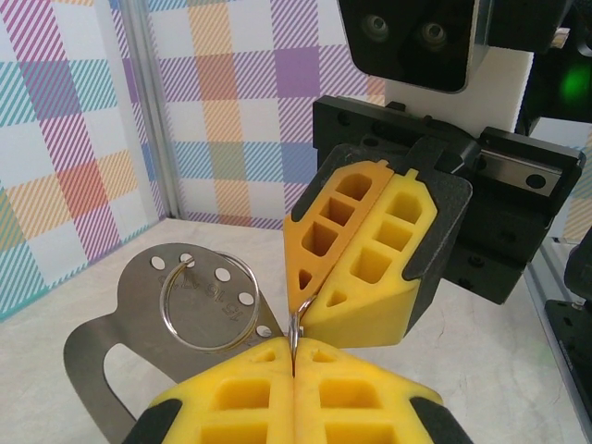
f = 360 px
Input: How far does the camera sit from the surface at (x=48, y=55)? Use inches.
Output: The surface at (x=48, y=55) lies at roughly 23.5in from the camera.
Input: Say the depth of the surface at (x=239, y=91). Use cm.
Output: The z-distance from the camera to the surface at (x=239, y=91) is 74.6cm.
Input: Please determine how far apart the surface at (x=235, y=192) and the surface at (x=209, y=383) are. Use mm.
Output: distance from the surface at (x=235, y=192) to the surface at (x=209, y=383) is roughly 793mm
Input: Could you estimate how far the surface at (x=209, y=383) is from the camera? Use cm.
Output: Looking through the camera, the surface at (x=209, y=383) is about 7.0cm away.
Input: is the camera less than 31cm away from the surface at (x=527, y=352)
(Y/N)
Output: N
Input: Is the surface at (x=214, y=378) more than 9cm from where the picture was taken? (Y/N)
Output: N
